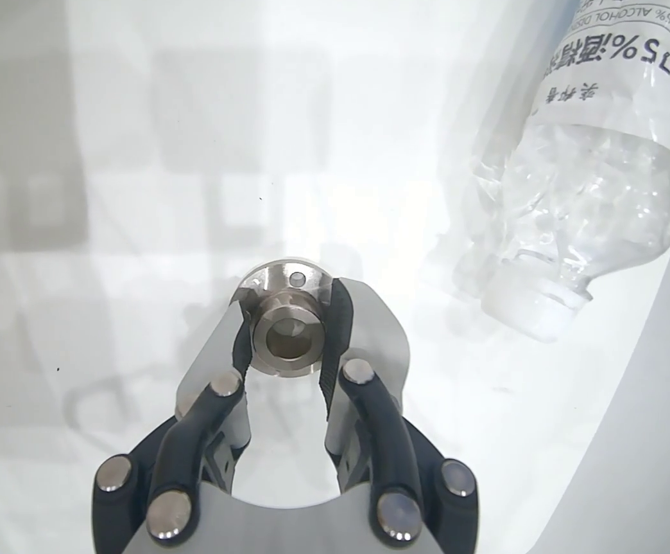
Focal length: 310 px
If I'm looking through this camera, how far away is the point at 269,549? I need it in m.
0.053

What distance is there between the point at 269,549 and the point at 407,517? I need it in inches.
1.1

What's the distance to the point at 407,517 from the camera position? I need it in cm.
6.0

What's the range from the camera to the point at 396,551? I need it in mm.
56

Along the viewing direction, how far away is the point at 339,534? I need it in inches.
2.2

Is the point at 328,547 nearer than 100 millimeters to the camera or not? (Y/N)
Y

